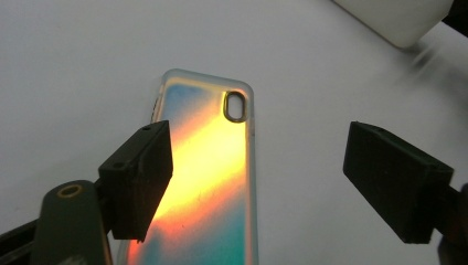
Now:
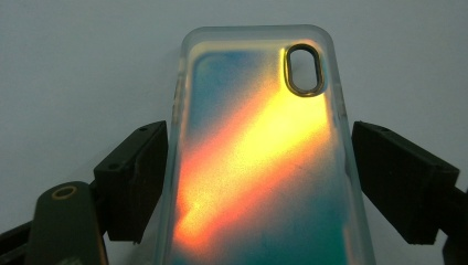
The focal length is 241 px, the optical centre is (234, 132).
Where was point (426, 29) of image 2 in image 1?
[331, 88]
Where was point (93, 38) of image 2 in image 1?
[107, 58]
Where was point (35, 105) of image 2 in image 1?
[62, 96]
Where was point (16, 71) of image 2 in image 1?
[49, 72]
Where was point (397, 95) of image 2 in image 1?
[306, 125]
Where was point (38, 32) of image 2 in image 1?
[67, 48]
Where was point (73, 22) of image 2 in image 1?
[93, 45]
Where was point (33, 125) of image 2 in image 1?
[60, 109]
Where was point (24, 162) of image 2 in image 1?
[52, 132]
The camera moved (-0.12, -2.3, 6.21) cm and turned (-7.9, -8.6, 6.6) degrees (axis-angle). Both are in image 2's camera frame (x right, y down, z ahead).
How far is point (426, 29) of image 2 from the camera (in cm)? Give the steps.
Match in image 1: (331, 88)
Lens distortion: small
With the camera's turn undone = (331, 88) rotated by (7.9, 8.6, -6.6) degrees = (373, 33)
Shift in x = 373 - 426 = -53 px
Pixels from centre = 373 - 234 = 139 px
Depth = (focal length * move right - pixels from centre * move ahead) / shift = (241 * (-0.12) - 139 * 6.21) / (-53) = (-28.92 - 863.19) / (-53) = -892.11 / (-53) = 16.8 cm
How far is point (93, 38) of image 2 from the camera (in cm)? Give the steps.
Match in image 1: (107, 58)
Lens distortion: small
With the camera's turn undone = (107, 58) rotated by (7.9, 8.6, -6.6) degrees = (136, 39)
Shift in x = 136 - 93 = 43 px
Pixels from centre = 136 - 234 = -98 px
Depth = (focal length * move right - pixels from centre * move ahead) / shift = (241 * (-0.12) - (-98) * 6.21) / 43 = (-28.92 - (-608.58)) / 43 = 579.66 / 43 = 13.5 cm
